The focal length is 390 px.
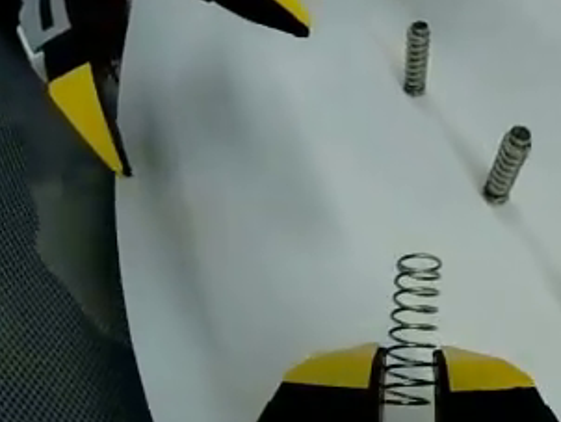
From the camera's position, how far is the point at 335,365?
9.8 centimetres

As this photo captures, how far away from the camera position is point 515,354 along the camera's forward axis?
0.550ft

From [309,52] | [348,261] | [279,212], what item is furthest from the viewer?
[309,52]

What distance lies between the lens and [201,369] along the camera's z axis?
20.3 centimetres

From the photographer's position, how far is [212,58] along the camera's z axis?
1.106 feet

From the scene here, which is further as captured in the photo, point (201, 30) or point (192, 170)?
point (201, 30)

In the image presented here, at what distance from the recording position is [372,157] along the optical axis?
9.76 inches

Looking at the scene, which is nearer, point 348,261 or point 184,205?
point 348,261

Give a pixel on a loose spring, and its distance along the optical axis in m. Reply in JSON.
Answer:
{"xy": [417, 313], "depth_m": 0.192}

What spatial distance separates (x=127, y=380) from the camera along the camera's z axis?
224 mm

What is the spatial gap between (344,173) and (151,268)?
0.138 m

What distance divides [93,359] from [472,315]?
0.225m

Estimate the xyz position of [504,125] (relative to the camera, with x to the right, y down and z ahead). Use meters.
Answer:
(0.156, -0.060, 0.240)

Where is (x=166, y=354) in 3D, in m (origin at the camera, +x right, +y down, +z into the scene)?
(-0.070, 0.081, 0.211)

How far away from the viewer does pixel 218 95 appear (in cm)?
30.9

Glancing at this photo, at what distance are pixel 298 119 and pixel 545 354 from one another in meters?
0.220

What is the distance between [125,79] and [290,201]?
0.754ft

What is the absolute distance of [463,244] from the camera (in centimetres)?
20.5
